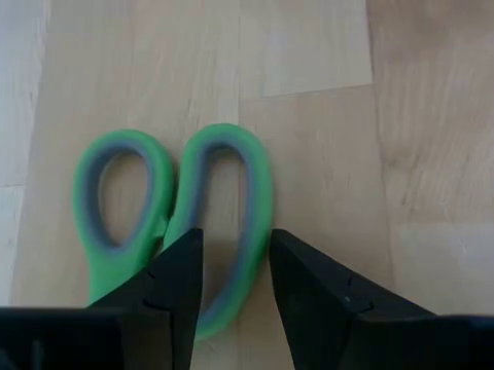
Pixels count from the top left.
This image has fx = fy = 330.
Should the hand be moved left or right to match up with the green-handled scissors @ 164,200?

left

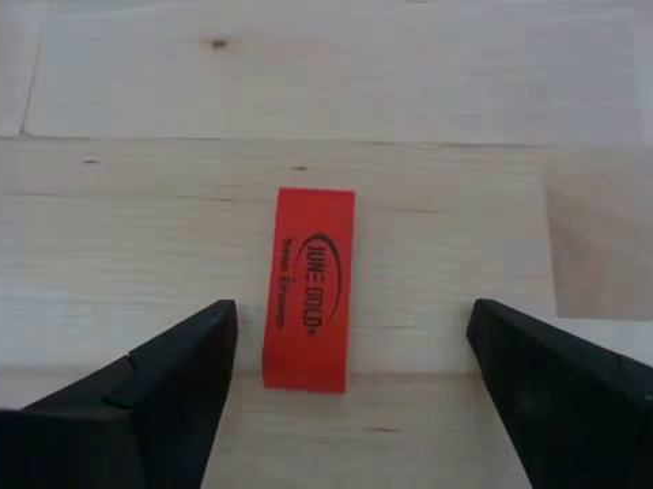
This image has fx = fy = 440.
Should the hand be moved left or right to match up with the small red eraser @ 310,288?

left

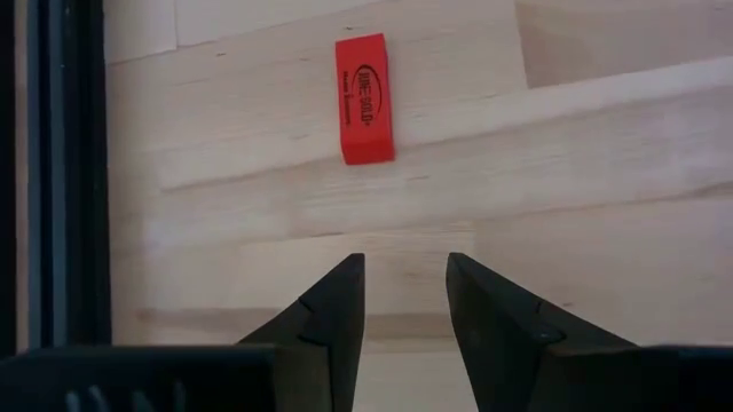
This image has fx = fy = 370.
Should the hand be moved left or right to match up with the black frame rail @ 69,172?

left

